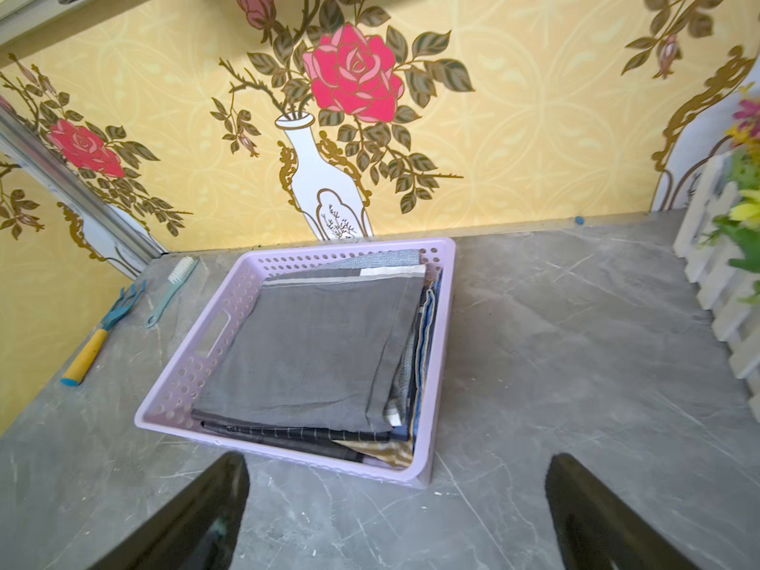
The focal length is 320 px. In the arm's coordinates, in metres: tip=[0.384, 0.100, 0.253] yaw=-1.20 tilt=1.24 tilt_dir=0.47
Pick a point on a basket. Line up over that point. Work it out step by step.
Basket: pixel (182, 390)
Where the gripper would land: (473, 564)
Gap right in the picture ≈ -0.330 m
Gap up in the picture ≈ 0.158 m
Picture right, in the arm's axes = (cos(yaw), sin(yaw)) = (cos(-1.20), sin(-1.20)) = (0.362, -0.932)
Picture up, in the arm's axes = (-sin(yaw), cos(yaw)) = (0.932, 0.362)
Move = gap right × picture right + gap up × picture up = -0.330 × (0.362, -0.932) + 0.158 × (0.932, 0.362) = (0.028, 0.365) m
Target = tip + move = (0.384, 0.100) + (0.028, 0.365) = (0.412, 0.465) m
Length of the move = √(0.028² + 0.365²) = 0.366 m
Lined up already (within 0.02 m)? 0.366 ≥ 0.02, so no
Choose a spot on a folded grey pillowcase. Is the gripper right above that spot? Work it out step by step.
Folded grey pillowcase: pixel (315, 356)
Where the gripper would land: (473, 564)
Gap right in the picture ≈ -0.147 m
Gap up in the picture ≈ 0.173 m
Picture right, in the arm's axes = (cos(yaw), sin(yaw)) = (cos(-1.20), sin(-1.20)) = (0.362, -0.932)
Picture up, in the arm's axes = (-sin(yaw), cos(yaw)) = (0.932, 0.362)
Move = gap right × picture right + gap up × picture up = -0.147 × (0.362, -0.932) + 0.173 × (0.932, 0.362) = (0.108, 0.200) m
Target = tip + move = (0.384, 0.100) + (0.108, 0.200) = (0.492, 0.300) m
Length of the move = √(0.108² + 0.200²) = 0.227 m
Lined up (within 0.02 m)? 0.227 ≥ 0.02, so no
